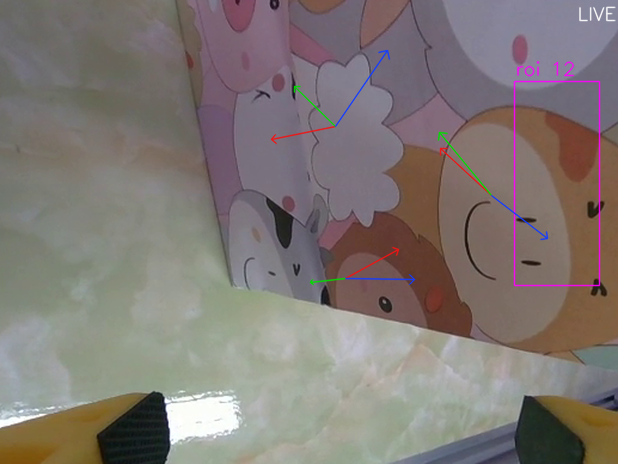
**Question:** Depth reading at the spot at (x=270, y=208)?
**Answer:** Roughly 17.0 cm.

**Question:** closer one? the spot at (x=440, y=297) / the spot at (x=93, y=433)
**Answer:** Pretty sure it's the spot at (x=93, y=433).

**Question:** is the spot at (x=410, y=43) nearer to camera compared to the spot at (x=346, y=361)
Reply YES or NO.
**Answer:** YES

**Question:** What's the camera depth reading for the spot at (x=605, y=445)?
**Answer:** Maybe 6.5 cm.

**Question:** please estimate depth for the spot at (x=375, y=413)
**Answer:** Looks like 27.4 cm.

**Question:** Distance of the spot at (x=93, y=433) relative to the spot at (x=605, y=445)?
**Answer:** They're about 7.7 cm apart.

